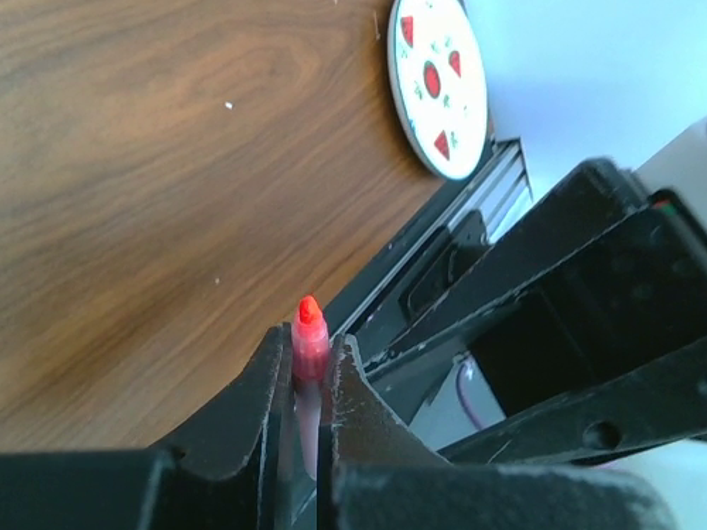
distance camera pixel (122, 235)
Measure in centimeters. about 28.3 centimetres
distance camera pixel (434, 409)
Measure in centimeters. about 54.0 centimetres
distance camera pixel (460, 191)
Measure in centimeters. about 63.2 centimetres
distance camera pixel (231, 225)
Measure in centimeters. about 34.5 centimetres
